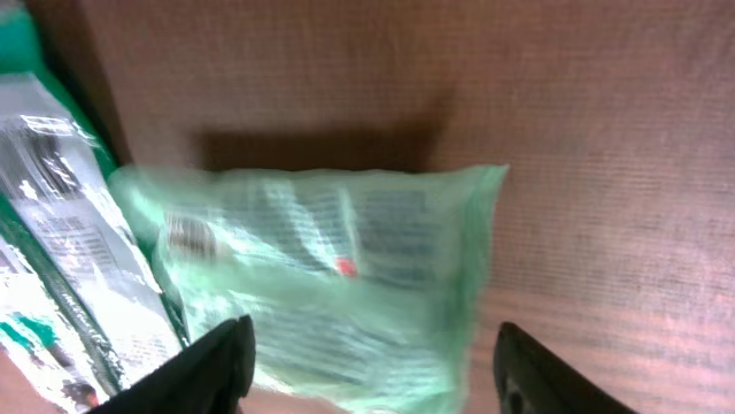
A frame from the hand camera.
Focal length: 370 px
Operator: Tell me the distance between the camera and the surface at (404, 166). (Unit: centimetres) No need to be exact.
Robot: Its depth is about 12 centimetres.
Operator: I'd like to know the distance between the surface at (509, 128) and the surface at (409, 54). (Unit: centimetres) No need to be exact.
Robot: Roughly 4 centimetres.
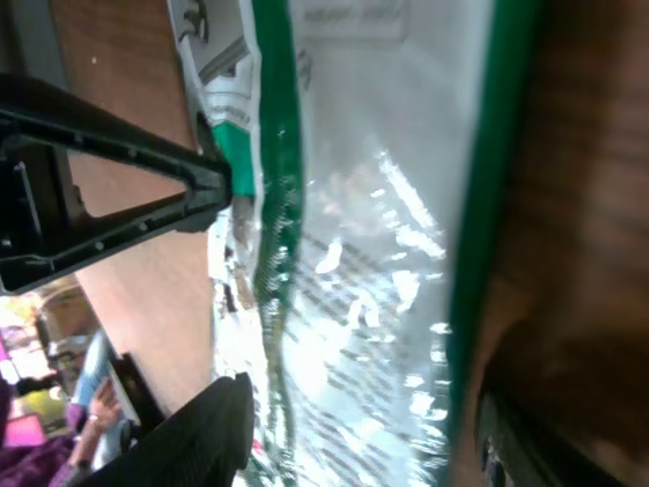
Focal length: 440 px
Operator: Tell me the distance between the camera and the surface at (629, 420). (Unit: centimetres) No need to be exact.
Robot: Its depth is about 7 centimetres.
Operator: I'd like to know the distance between the surface at (265, 121) and the surface at (633, 345). (Unit: centimetres) No need to be exact.
Robot: Roughly 10 centimetres.
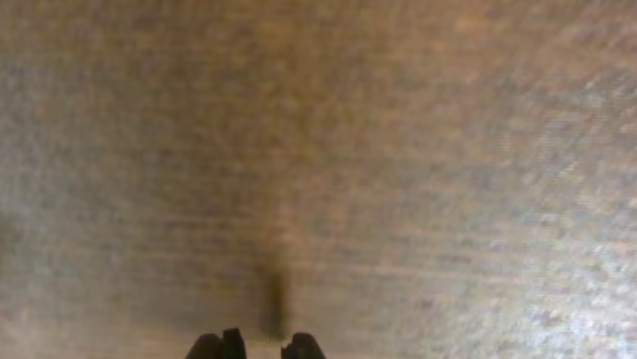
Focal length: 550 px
Operator: Tell me the distance between the camera and the surface at (452, 75). (Unit: centimetres) No need to be exact.
Robot: Its depth is about 9 centimetres.
Operator: I'd like to know the distance between the surface at (455, 245) and the surface at (452, 75). (Unit: centimetres) No need to be exact.
Robot: Roughly 3 centimetres.
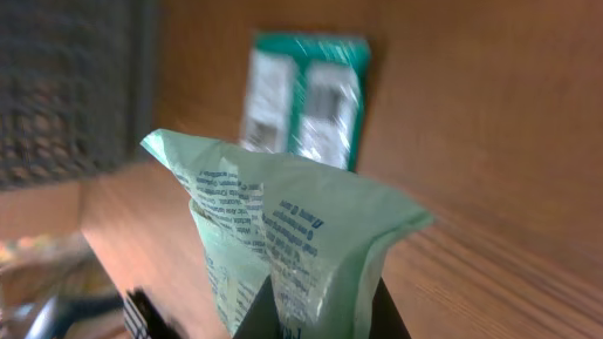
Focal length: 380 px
Operator: Tell me the distance between the camera and the surface at (491, 203). (Unit: centimetres) No need to be exact.
Robot: Its depth is about 23 centimetres.
Operator: I'd like to know the distance between the surface at (491, 203) and the surface at (63, 187). (Unit: centimetres) No need to be exact.
Robot: Roughly 92 centimetres.
